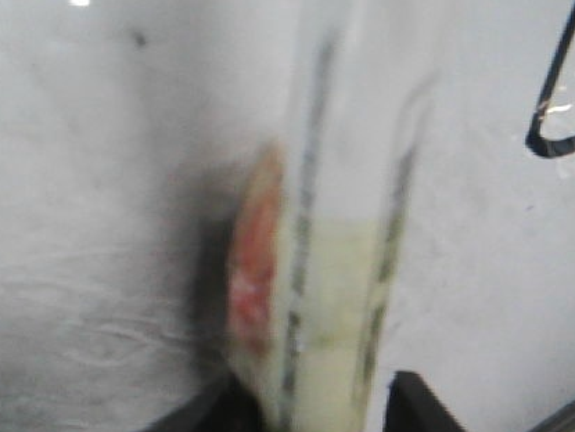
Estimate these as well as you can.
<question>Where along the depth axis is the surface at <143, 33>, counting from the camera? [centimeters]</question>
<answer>8.1</answer>
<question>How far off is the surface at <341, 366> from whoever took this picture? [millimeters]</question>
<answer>87</answer>
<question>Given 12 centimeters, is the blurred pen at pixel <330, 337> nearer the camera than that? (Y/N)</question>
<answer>Y</answer>
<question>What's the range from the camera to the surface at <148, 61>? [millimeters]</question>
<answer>83</answer>
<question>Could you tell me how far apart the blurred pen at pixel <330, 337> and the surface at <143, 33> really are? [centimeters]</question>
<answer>4.3</answer>
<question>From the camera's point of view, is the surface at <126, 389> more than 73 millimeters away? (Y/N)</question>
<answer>Y</answer>
